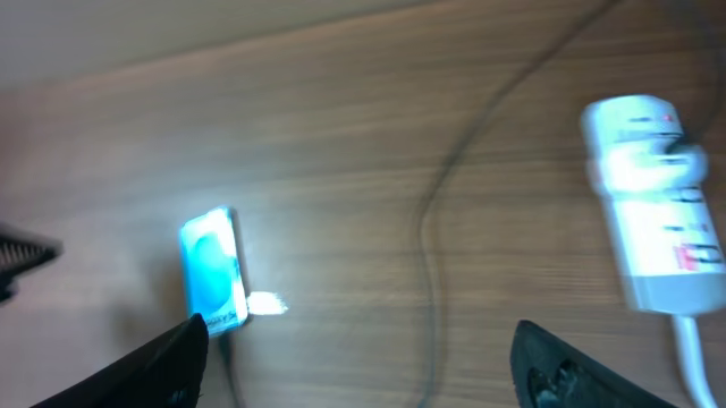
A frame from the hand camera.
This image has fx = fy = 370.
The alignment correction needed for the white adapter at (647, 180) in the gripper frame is 24.3 centimetres to the right and 4.0 centimetres down.
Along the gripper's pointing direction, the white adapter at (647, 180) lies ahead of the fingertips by 21.9 centimetres.
